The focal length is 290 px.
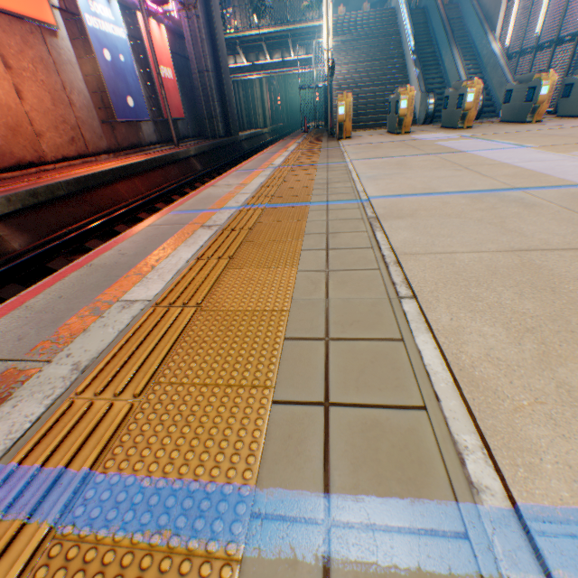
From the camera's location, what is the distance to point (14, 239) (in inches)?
236

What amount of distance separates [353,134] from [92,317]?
43.6 feet

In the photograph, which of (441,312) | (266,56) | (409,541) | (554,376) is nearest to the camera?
(409,541)

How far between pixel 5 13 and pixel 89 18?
125 inches

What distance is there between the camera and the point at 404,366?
1.13 metres

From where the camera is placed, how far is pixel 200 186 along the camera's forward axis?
11.3 metres

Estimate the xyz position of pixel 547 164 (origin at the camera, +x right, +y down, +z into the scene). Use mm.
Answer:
(3504, -1682, 3914)

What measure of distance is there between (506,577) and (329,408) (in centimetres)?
54

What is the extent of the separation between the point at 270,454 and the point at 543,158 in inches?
225

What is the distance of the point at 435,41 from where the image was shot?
655 inches

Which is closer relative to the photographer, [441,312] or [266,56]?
[441,312]

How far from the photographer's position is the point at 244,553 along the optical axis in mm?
684

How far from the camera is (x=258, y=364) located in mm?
1199

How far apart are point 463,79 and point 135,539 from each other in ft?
62.4

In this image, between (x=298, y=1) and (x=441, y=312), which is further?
(x=298, y=1)

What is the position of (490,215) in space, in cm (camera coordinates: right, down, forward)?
(169, -62, 242)

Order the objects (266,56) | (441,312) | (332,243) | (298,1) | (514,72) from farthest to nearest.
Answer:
(298,1), (266,56), (514,72), (332,243), (441,312)

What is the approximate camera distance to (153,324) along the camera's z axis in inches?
58.4

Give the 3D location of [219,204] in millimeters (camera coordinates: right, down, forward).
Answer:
(-890, -1088, 3723)

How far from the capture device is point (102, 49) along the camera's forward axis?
11.3 meters

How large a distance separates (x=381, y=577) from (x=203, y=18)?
23.8m

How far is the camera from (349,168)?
518 cm

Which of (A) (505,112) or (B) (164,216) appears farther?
(A) (505,112)
